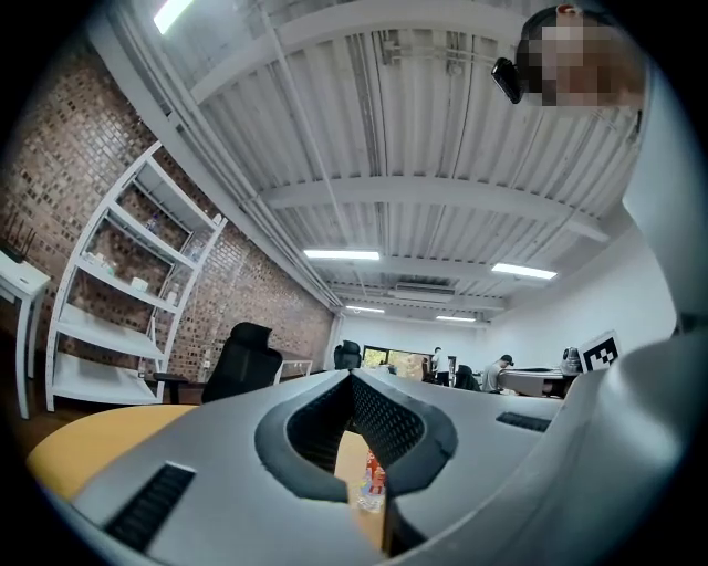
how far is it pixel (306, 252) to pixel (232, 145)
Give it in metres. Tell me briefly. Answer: Close to 1.75 meters.
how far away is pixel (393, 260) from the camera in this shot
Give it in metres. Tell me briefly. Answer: Maybe 3.04 meters.
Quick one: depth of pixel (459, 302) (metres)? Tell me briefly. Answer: Around 3.95 meters.
